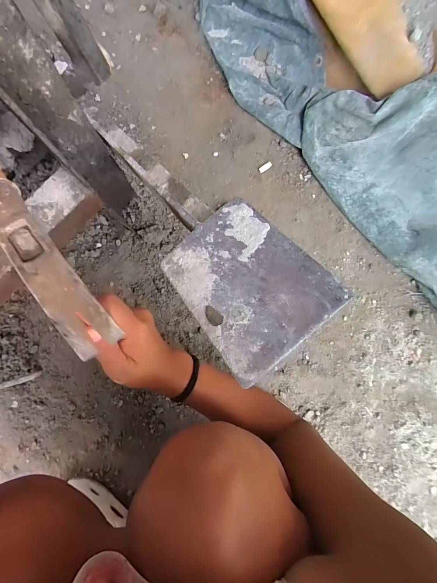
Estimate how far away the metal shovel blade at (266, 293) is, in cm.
29.3
